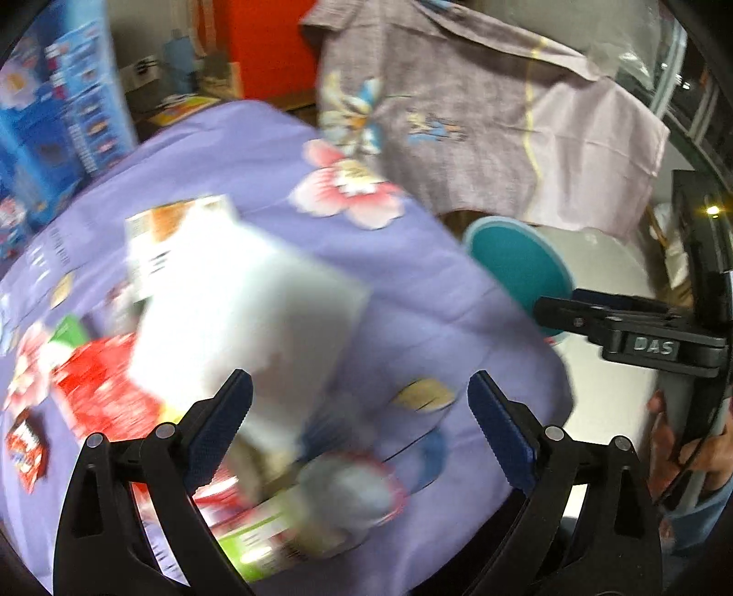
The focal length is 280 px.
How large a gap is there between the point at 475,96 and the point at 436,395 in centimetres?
64.1

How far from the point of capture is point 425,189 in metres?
0.479

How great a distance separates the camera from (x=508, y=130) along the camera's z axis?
18.75 inches

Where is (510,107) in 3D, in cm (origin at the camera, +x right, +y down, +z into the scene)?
(35.6, -44.4, 47.5)

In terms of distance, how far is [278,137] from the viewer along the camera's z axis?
1.130 feet

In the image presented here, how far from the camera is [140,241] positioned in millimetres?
175

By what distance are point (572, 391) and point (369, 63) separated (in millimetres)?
611

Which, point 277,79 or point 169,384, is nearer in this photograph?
point 169,384

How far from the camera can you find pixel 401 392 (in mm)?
213

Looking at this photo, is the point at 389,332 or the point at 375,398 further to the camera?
the point at 389,332

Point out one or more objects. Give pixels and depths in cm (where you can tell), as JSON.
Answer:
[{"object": "white carton", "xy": [229, 311]}, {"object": "purple flowered cloth", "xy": [413, 274], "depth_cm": 26.7}, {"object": "green-and-white packet", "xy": [261, 540]}]

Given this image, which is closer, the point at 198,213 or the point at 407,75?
the point at 198,213

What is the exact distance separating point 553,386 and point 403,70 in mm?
634

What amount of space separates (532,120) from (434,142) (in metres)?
0.263

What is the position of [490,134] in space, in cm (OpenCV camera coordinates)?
(27.7, -34.3, 47.1)

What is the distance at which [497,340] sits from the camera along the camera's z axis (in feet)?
0.778

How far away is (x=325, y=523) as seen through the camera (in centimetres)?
13.9

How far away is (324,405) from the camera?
20.3cm
